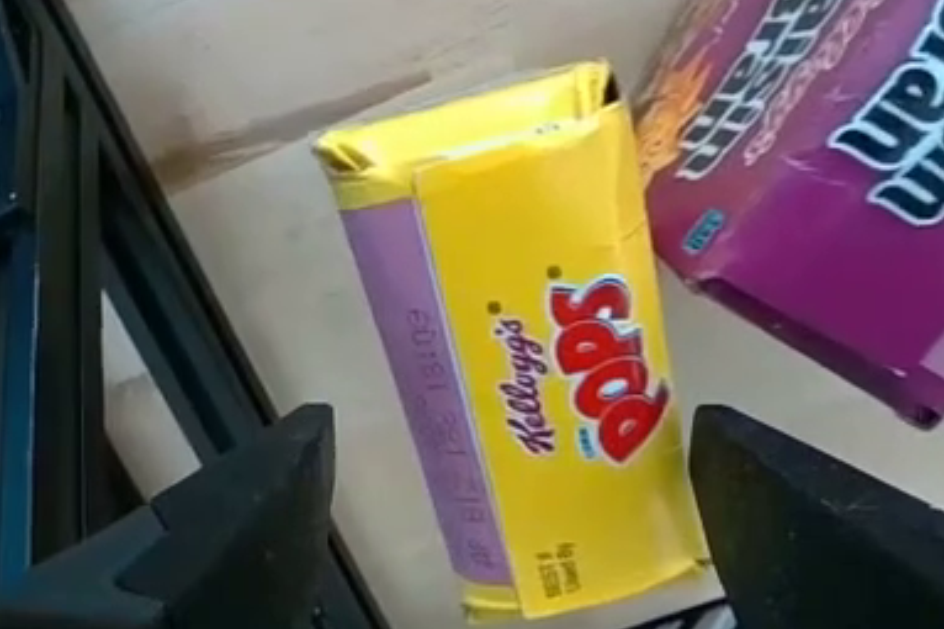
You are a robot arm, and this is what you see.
Does the yellow box at x=486, y=186 have a width larger than 0.02 meters?
=> Yes.
I'm curious how long the yellow box at x=486, y=186 is. I need it in metres.
=> 0.074 meters.
Tell me how far into the scene the yellow box at x=486, y=186 sits, measured from the camera. I need it in metres.
=> 0.100 meters.
